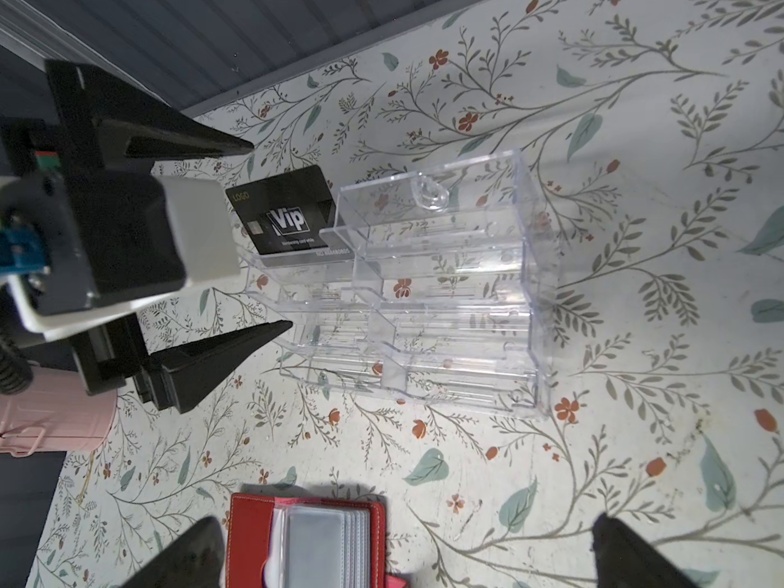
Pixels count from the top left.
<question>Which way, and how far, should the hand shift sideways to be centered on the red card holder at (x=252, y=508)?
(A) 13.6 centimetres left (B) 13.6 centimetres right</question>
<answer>(A) 13.6 centimetres left</answer>
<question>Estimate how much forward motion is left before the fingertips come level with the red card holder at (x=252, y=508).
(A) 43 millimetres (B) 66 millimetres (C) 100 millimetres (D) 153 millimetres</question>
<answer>(D) 153 millimetres</answer>
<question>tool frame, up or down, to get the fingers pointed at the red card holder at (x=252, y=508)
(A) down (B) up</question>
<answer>(A) down</answer>
